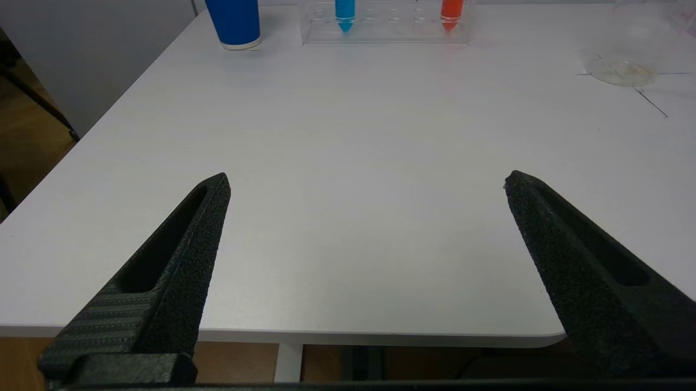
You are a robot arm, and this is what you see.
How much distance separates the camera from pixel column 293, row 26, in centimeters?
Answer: 55.4 cm.
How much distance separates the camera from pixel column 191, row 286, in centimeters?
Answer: 8.8 cm.
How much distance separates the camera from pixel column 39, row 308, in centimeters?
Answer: 22.0 cm.
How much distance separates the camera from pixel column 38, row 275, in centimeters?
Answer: 23.7 cm.
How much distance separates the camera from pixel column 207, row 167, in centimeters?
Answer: 31.5 cm.
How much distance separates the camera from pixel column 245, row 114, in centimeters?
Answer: 37.6 cm.
